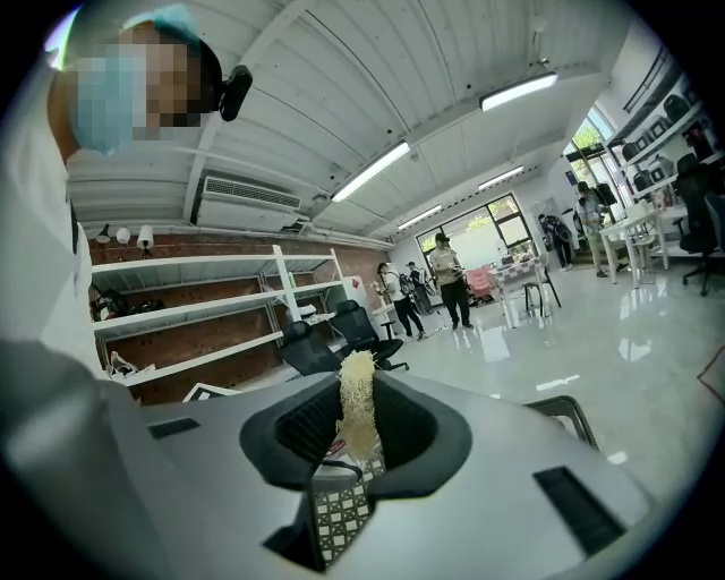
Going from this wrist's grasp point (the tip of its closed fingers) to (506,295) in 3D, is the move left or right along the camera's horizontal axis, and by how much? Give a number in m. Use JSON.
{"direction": "right", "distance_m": 1.890}

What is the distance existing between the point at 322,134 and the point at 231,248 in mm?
1847

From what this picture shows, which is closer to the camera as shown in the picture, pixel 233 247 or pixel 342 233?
pixel 233 247

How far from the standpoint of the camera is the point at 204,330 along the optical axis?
147.6 cm

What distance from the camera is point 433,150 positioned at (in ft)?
6.97

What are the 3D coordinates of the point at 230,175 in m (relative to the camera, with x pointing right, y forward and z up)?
(-1.516, 1.511, 1.309)

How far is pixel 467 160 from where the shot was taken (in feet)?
8.05

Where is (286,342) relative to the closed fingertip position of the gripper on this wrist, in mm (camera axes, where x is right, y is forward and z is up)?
(-652, 1313, -447)

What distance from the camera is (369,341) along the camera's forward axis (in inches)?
60.22

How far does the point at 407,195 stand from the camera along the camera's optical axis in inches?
132.87

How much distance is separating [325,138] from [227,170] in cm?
118.4

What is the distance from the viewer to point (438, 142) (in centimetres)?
196.4

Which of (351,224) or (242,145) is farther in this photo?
(351,224)

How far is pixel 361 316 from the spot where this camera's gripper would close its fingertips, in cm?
225.3

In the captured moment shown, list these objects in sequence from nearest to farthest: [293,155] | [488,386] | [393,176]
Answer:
[488,386] < [293,155] < [393,176]

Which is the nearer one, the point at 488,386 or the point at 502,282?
the point at 488,386

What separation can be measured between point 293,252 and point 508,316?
369.7cm

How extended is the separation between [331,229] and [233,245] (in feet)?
6.22

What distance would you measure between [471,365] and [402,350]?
127.0 cm

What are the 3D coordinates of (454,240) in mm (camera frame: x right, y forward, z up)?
(2767, 4554, 1343)

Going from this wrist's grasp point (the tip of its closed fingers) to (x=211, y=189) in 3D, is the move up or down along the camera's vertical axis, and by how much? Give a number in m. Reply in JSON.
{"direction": "up", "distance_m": 1.055}

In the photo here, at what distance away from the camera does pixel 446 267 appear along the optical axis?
2.51m

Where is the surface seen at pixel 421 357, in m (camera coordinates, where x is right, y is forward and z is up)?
(0.865, 2.222, -0.990)

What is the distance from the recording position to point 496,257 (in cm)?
399.8

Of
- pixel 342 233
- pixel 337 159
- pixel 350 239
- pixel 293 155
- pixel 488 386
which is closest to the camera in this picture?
pixel 488 386

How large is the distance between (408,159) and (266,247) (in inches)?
102.88

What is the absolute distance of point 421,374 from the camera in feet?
5.89
